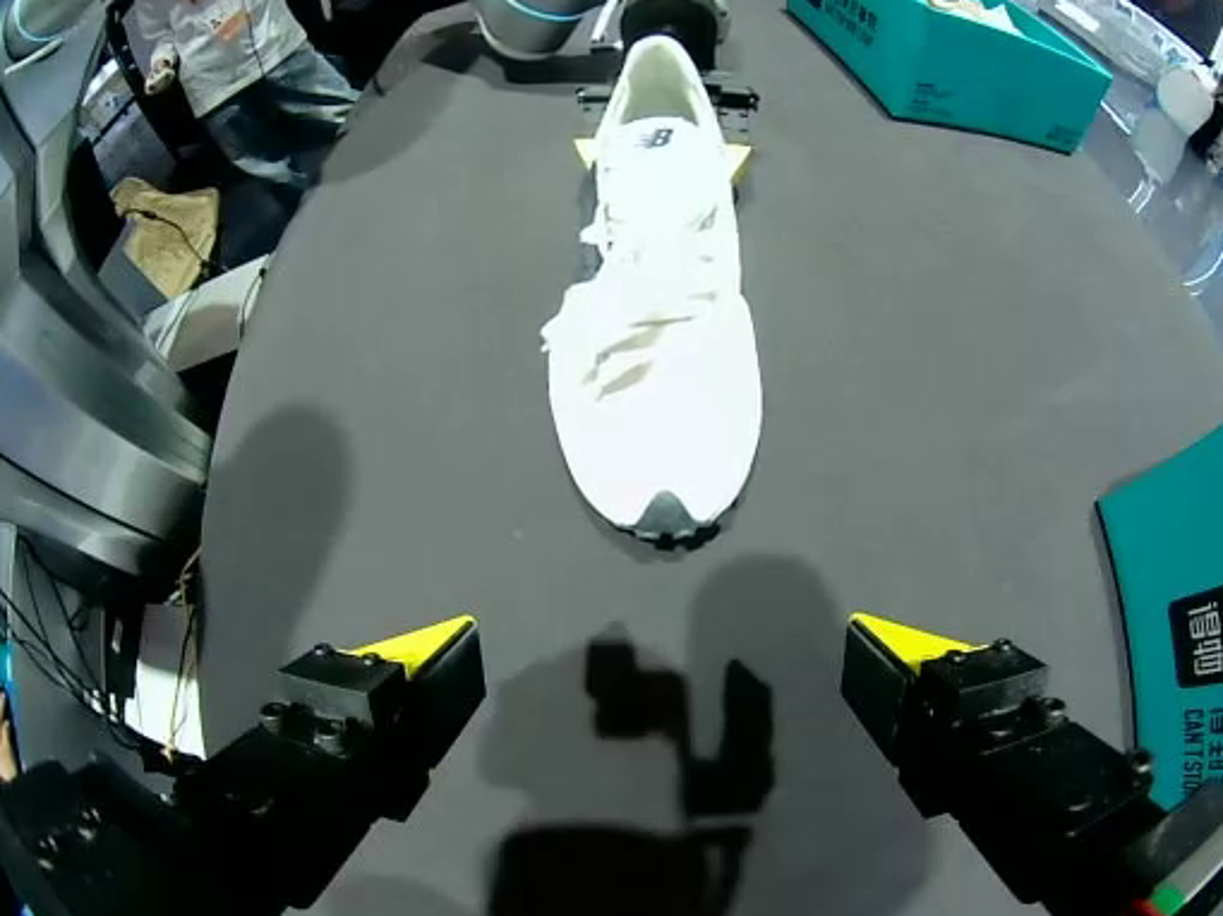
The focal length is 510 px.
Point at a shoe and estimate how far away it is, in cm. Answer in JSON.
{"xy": [653, 351], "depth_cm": 20.9}
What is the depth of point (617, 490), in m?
0.20
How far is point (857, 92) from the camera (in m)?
0.43
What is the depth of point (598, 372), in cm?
21.3
